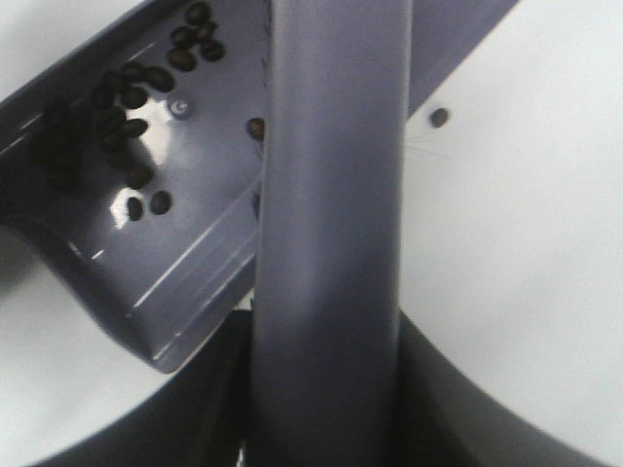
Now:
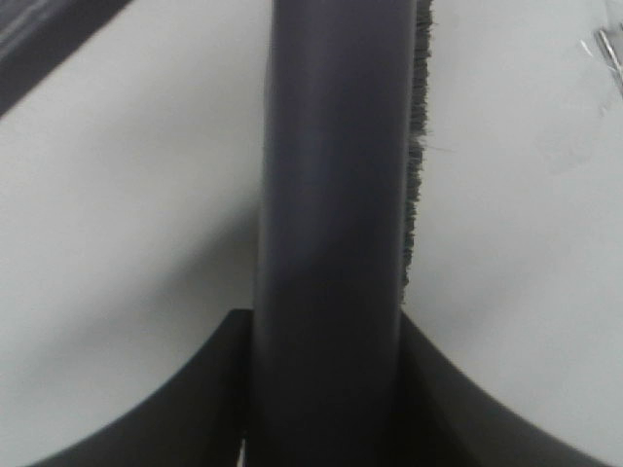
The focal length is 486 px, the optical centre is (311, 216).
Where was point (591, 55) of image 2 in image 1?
out of view
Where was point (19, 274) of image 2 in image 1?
hidden
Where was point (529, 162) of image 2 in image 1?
out of view
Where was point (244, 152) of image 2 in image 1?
[435, 272]
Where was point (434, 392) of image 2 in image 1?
on the gripper
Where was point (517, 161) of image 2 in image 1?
out of view
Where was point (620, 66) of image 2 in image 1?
out of view
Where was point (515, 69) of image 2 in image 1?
out of view
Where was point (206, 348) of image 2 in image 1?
on the gripper
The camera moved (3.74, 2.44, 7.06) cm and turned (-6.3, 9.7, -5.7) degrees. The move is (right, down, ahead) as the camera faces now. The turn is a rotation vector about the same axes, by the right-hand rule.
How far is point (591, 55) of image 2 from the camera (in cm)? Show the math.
In image 1: out of view, so can't triangulate
Estimated depth ≈ 19.5 cm
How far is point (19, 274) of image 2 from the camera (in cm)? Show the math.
In image 1: hidden, so can't triangulate
Estimated depth ≈ 13.9 cm
